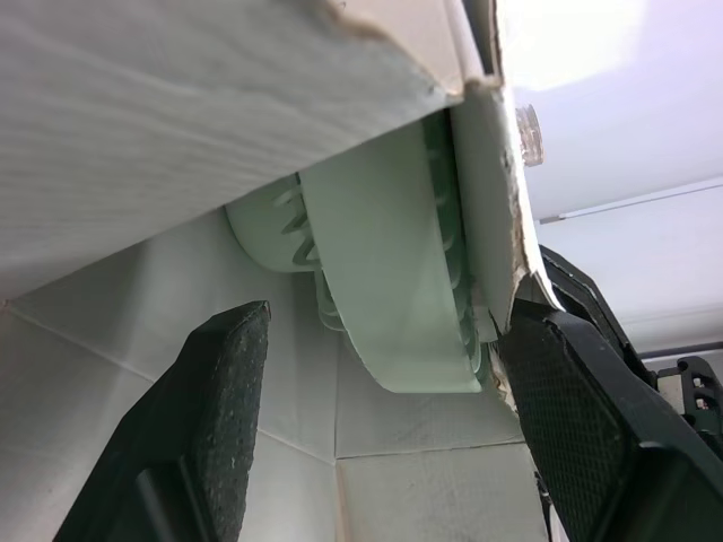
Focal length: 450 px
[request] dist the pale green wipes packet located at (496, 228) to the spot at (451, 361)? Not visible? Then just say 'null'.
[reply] null
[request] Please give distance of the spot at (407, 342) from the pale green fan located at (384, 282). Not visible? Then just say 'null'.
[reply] 0.7 inches
